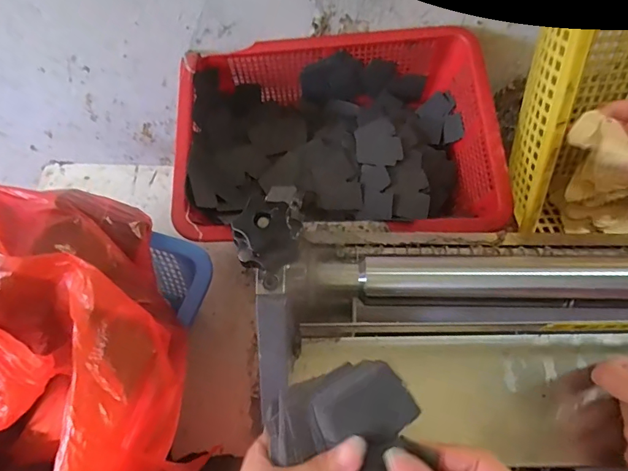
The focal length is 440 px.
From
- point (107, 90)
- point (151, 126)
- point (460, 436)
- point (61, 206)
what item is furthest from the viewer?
point (151, 126)

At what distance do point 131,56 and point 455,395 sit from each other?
59.8 centimetres

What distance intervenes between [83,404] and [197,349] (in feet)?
0.942

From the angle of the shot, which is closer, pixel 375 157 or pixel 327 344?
pixel 327 344

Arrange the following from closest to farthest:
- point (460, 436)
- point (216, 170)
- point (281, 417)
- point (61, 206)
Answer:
1. point (281, 417)
2. point (460, 436)
3. point (61, 206)
4. point (216, 170)

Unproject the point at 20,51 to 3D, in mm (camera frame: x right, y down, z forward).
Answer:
(-399, -250, 604)

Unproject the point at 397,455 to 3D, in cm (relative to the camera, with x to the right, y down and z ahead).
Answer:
(4.8, 12.6, 25.5)

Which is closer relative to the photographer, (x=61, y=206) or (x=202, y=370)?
(x=61, y=206)

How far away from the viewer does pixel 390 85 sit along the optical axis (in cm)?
67.6

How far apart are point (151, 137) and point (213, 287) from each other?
0.350m

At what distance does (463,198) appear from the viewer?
0.592 m

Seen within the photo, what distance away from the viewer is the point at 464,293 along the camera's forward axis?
14.57 inches

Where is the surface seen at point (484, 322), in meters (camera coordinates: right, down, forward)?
(0.144, 0.073, 0.373)

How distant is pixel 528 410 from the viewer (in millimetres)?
353

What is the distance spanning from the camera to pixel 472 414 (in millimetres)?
363

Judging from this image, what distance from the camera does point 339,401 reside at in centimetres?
26.3

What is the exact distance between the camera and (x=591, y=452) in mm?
345

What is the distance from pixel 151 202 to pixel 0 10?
0.294 meters

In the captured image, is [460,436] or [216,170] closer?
[460,436]

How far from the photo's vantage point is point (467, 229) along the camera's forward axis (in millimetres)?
496

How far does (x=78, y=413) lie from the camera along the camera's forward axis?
29.6 centimetres

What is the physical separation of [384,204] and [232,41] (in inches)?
12.15

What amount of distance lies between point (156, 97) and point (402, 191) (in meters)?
0.420
